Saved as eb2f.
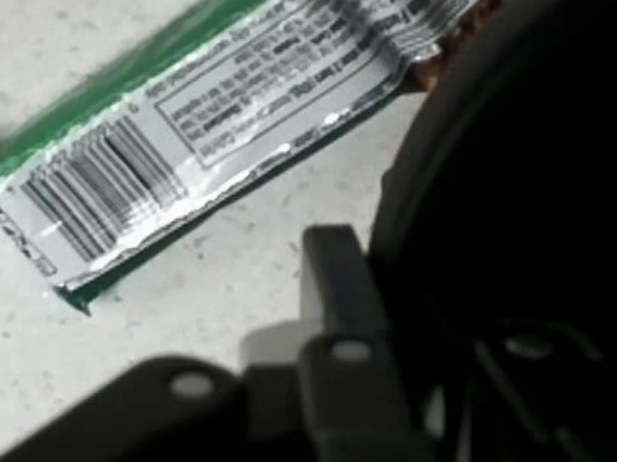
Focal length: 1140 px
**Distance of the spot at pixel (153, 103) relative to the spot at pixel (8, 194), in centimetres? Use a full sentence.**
The distance from the spot at pixel (8, 194) to the spot at pixel (153, 103) is 4.2cm.

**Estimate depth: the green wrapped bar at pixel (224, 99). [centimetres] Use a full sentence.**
Judging by eye, the green wrapped bar at pixel (224, 99) is 24.5cm from the camera.

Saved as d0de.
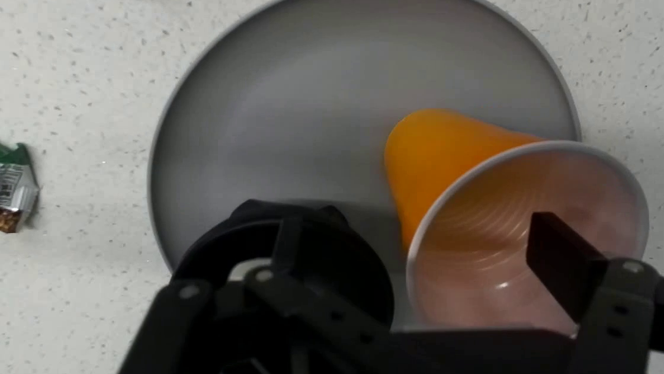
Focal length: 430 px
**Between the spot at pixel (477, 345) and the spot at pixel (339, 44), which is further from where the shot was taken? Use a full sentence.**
Checking the spot at pixel (339, 44) against the spot at pixel (477, 345), the farther from the camera turns out to be the spot at pixel (339, 44).

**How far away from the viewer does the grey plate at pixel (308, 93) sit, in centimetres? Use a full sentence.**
Judging by eye, the grey plate at pixel (308, 93) is 24.8cm from the camera.

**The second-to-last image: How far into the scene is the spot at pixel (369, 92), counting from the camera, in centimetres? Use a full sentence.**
The spot at pixel (369, 92) has a depth from the camera of 24.6cm.

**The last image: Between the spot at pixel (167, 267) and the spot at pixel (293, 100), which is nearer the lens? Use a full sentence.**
Between the spot at pixel (293, 100) and the spot at pixel (167, 267), the one more in the foreground is the spot at pixel (293, 100).

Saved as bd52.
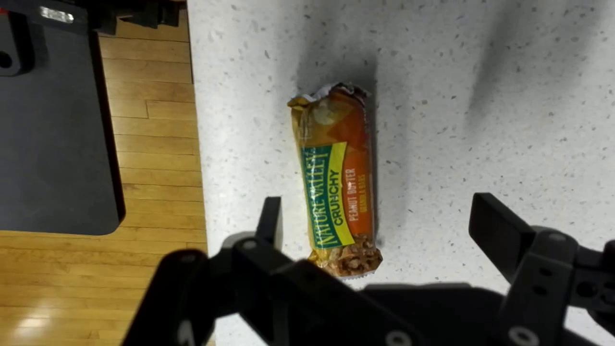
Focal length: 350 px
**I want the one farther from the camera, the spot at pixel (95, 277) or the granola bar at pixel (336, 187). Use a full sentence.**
Of the spot at pixel (95, 277) and the granola bar at pixel (336, 187), the one sitting further away is the spot at pixel (95, 277).

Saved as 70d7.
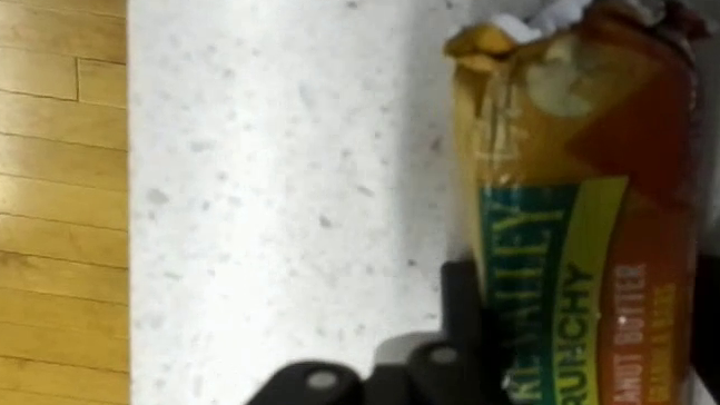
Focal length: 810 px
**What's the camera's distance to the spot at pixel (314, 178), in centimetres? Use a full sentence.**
The scene depth at the spot at pixel (314, 178) is 16.4cm.

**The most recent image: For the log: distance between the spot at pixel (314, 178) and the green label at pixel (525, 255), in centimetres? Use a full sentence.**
In the real scene, the spot at pixel (314, 178) and the green label at pixel (525, 255) are separated by 4.9cm, point to point.

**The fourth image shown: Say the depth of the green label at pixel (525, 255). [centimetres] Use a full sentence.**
The camera's distance to the green label at pixel (525, 255) comes out to 13.6cm.

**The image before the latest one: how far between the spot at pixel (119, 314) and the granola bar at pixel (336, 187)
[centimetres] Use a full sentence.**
A string stretched from the spot at pixel (119, 314) to the granola bar at pixel (336, 187) would measure 165.1cm.

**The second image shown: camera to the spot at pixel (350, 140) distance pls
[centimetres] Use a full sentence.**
Relative to the camera, the spot at pixel (350, 140) sits at a depth of 26.3cm.

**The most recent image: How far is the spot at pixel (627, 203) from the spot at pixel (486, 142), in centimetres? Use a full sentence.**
The distance separating the spot at pixel (627, 203) and the spot at pixel (486, 142) is roughly 2.6cm.

